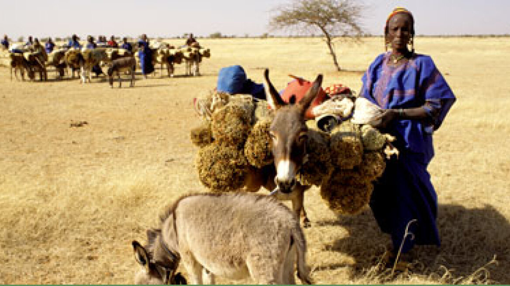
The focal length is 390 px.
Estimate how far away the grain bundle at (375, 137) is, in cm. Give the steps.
Endpoints: (361, 137), (386, 137)
Physical size ~ 22.7 cm
Apparent size = 386 - 361 = 25 px
Depth = focal length * physical size / apparent size = 390 * 22.7 / 25 = 354.1 cm
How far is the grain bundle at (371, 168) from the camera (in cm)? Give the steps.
Endpoints: (373, 151), (373, 181)
Physical size ~ 26.9 cm
Apparent size = 181 - 151 = 30 px
Depth = focal length * physical size / apparent size = 390 * 26.9 / 30 = 349.7 cm
